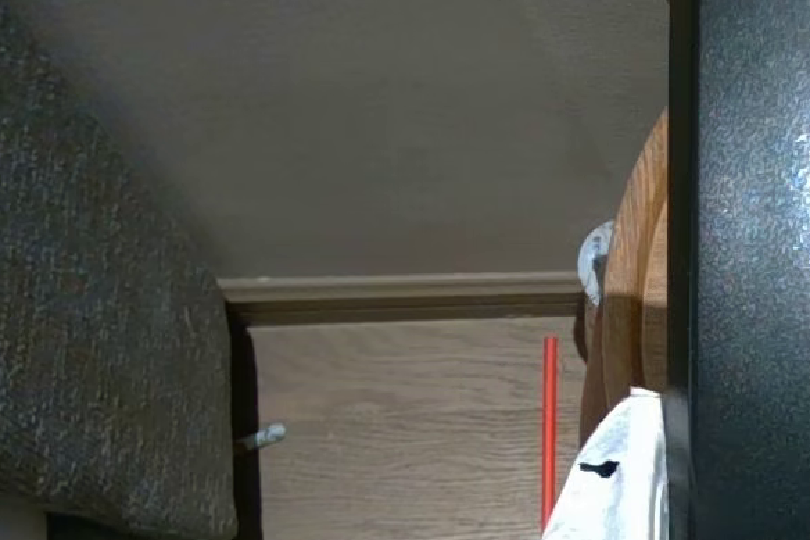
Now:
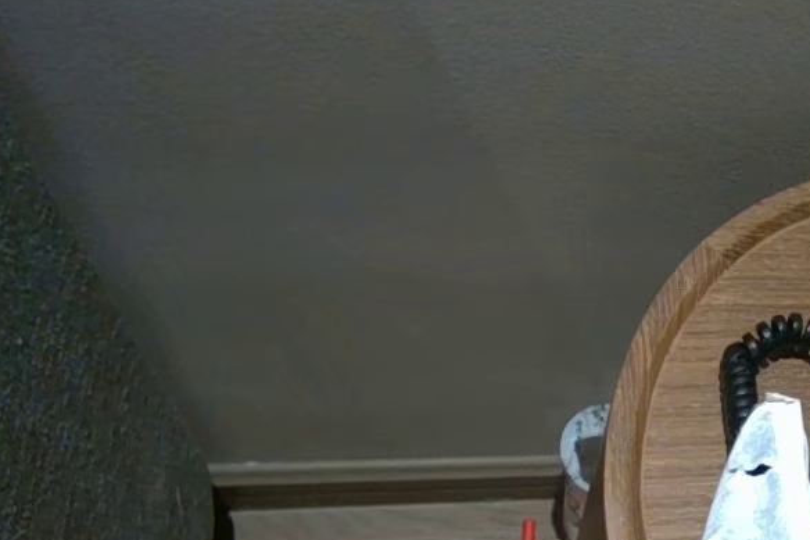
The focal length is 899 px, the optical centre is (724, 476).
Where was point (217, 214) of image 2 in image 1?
[185, 9]
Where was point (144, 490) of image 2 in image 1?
[149, 314]
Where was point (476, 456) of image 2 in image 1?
[492, 271]
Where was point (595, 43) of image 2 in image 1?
out of view
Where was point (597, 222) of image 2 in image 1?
[605, 15]
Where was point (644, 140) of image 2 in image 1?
out of view
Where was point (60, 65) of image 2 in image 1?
out of view
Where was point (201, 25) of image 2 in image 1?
out of view
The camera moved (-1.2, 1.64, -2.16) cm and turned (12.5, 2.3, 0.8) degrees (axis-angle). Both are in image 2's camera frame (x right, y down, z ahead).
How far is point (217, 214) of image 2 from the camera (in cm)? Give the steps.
Match in image 1: (185, 9)
Lens distortion: too large to triangulate
Depth ≈ 56.7 cm
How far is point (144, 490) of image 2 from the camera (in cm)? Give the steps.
Match in image 1: (149, 314)
Lens distortion: small
Corrected for the turn = (149, 314) rotated by (-12.5, -2.3, -0.8) degrees = (105, 519)
Disparity in x = 105 − 144 = -39 px
Pixels from centre = 105 − 724 = -619 px
Depth = (focal length × move right − pixels from centre × move ahead) / disparity = (899 × (-1.2) − (-619) × (-2.16)) / (-39) = (-1078.8 − 1337.04) / (-39) = -2415.84 / (-39) = 61.9 cm
